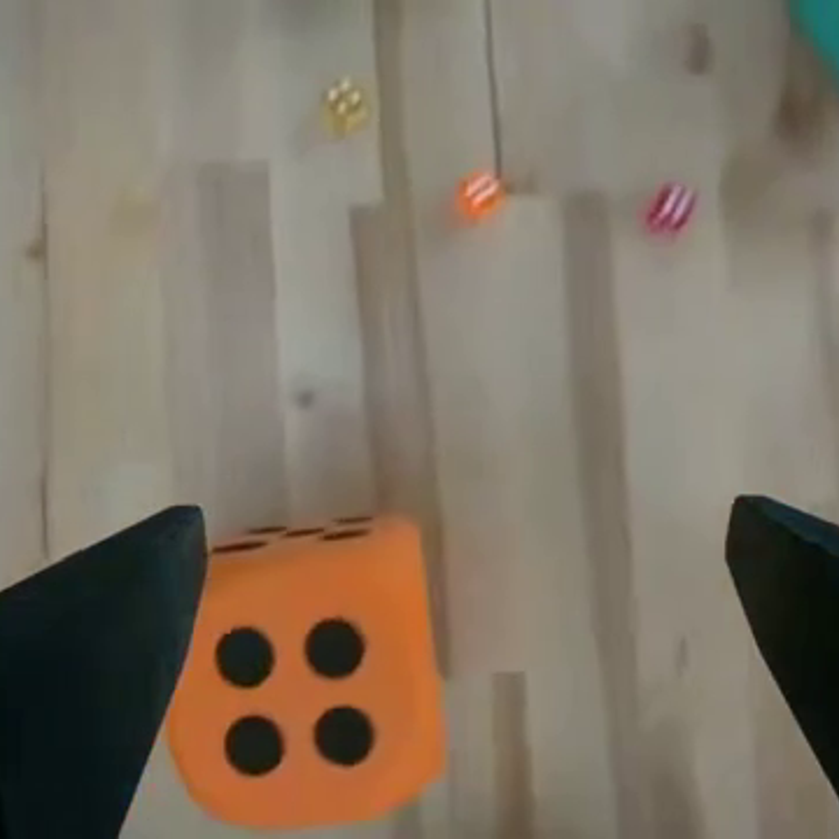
Operator: The orange die located at [306, 711]: offset from the fingertips, in the hand frame? Report lengths in cm. Format: JSON Use signs: + is right and down and forward.
Robot: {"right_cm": -4.0, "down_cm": 9.6, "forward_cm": 7.3}
